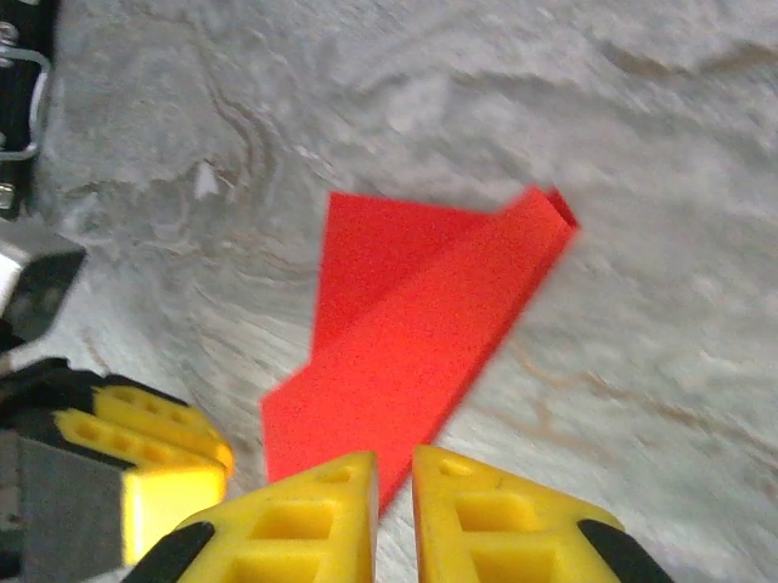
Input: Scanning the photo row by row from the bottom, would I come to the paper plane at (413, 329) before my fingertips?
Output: No.
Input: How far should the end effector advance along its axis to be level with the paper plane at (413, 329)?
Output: ~59 mm.
